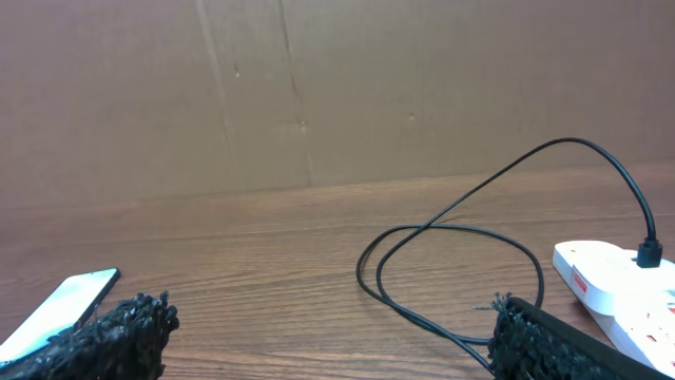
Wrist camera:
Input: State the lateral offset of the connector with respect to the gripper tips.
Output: right: 242 mm
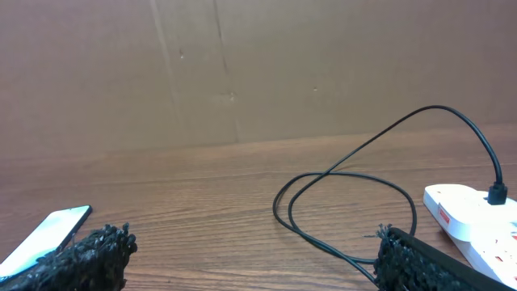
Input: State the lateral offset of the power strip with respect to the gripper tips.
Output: right: 220 mm
